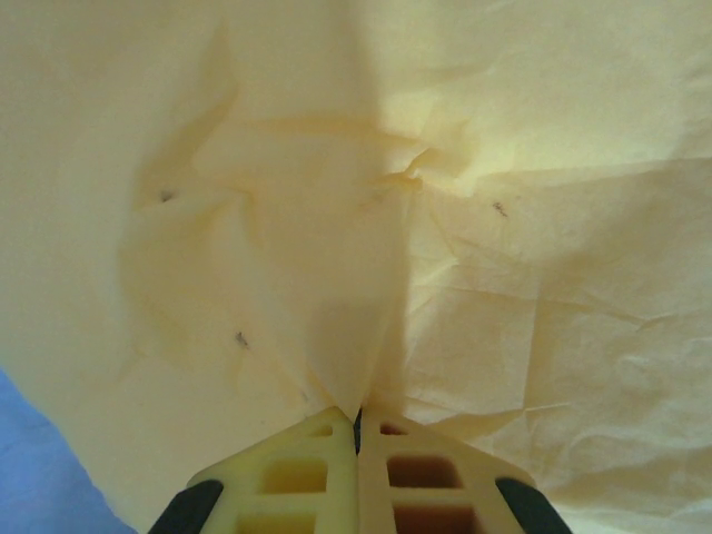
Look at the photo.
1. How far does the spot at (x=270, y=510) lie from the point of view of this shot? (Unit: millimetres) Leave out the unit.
58
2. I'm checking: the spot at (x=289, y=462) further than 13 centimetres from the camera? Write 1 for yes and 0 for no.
0
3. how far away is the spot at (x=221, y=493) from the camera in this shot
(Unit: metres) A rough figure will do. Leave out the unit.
0.06
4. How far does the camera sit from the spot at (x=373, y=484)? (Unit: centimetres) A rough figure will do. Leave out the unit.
6
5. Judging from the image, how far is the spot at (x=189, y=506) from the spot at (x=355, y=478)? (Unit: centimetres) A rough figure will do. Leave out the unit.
2
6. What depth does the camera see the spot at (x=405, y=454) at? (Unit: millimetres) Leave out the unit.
70
